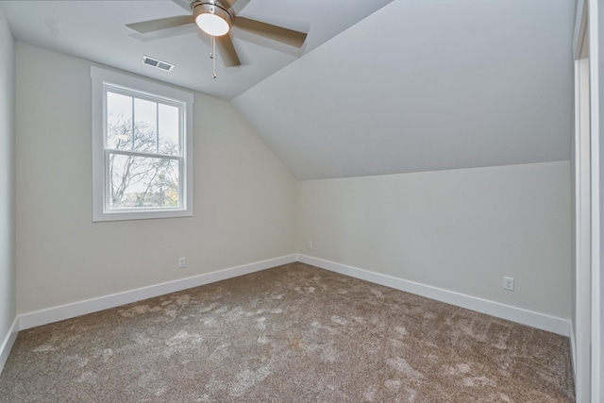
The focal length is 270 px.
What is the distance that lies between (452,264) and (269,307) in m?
1.98

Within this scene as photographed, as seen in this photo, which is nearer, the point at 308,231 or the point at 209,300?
the point at 209,300

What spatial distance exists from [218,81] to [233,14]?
1.53 metres

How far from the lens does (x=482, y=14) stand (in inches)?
66.8

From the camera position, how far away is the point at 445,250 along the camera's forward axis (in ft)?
9.57

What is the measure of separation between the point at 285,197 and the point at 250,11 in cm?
289

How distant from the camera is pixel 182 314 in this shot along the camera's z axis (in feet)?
8.68

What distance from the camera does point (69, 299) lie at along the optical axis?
2.57 metres

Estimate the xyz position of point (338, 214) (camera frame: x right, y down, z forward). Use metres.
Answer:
(0.54, 0.20, 4.03)

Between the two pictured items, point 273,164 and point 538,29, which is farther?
point 273,164

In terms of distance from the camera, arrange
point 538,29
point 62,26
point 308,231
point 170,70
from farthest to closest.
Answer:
point 308,231 → point 170,70 → point 62,26 → point 538,29

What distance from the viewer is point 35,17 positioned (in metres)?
2.00

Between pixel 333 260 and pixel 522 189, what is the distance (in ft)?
8.07

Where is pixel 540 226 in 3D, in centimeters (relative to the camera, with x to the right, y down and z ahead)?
(206, 21, 234)

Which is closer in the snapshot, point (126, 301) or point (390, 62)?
point (390, 62)

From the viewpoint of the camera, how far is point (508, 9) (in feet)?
5.33

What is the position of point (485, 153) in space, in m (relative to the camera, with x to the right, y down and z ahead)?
(1.70, -0.45, 2.51)

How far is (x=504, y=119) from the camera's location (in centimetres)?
220

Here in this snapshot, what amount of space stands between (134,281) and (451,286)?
3.43 m

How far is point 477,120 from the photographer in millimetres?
2303

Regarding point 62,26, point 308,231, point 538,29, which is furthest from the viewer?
point 308,231

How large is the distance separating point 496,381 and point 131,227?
3405 millimetres

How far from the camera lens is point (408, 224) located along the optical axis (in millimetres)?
3225
